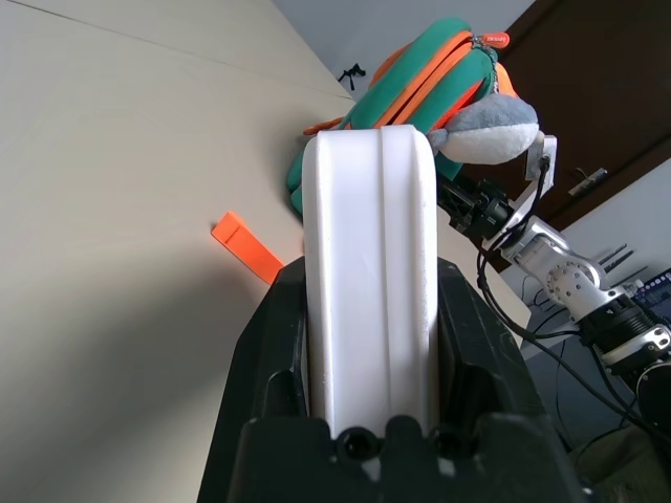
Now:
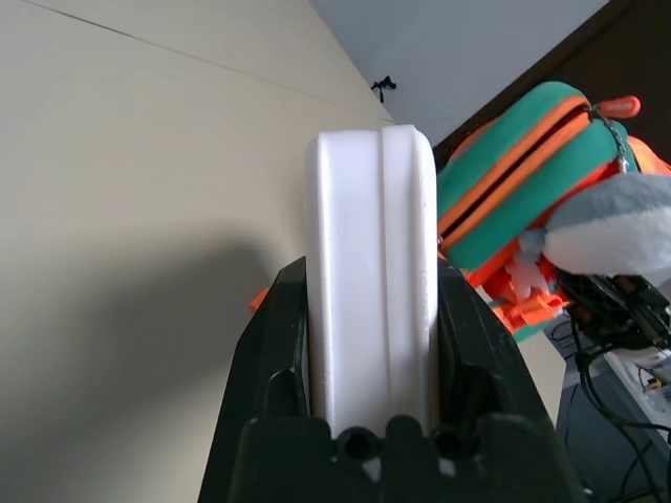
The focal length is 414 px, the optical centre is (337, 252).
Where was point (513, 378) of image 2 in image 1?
on the gripper
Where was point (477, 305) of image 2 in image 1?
on the gripper
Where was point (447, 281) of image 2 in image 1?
on the gripper
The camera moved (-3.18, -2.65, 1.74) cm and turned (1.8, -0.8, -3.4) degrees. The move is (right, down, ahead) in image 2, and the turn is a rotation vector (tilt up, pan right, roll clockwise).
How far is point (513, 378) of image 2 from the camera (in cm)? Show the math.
In image 1: it moves with the camera, so can't triangulate
Estimated depth ≈ 7.5 cm
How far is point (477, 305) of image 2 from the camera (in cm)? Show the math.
In image 1: it moves with the camera, so can't triangulate
Estimated depth ≈ 9.6 cm
